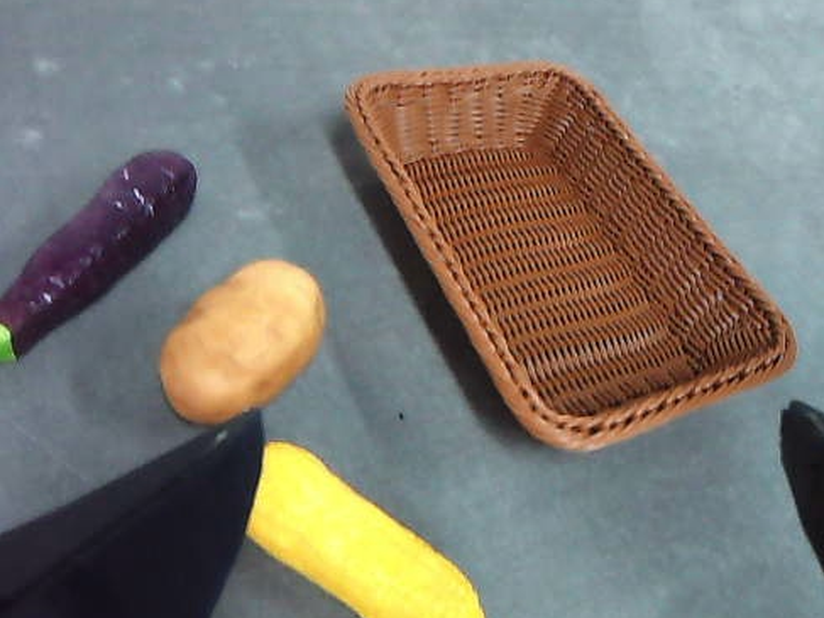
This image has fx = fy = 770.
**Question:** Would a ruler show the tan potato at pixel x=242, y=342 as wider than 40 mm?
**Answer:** Yes

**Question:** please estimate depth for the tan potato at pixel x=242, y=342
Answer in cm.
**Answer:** 36.4 cm

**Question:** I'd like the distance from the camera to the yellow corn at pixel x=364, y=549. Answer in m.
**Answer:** 0.331 m

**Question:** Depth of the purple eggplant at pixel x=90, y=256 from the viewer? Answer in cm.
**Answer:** 40.1 cm

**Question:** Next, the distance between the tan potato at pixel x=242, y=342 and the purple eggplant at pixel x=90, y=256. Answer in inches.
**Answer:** 4.3 in

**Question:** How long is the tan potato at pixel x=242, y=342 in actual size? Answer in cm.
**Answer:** 9.1 cm

